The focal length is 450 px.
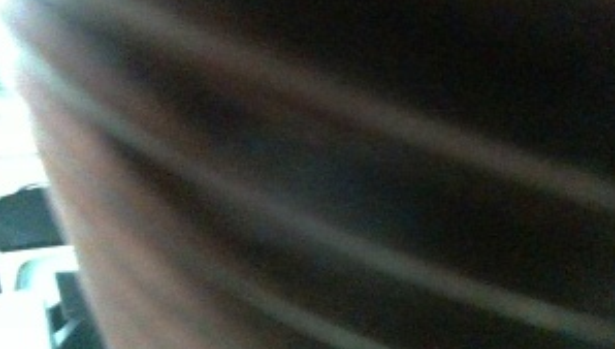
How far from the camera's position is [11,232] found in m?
0.966

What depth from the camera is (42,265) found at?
4.241 ft

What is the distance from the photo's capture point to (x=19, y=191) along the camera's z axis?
913 mm

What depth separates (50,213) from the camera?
3.169 ft

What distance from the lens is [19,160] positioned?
1.402 meters

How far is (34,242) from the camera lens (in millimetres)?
1002

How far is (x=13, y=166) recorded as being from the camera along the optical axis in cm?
138.8
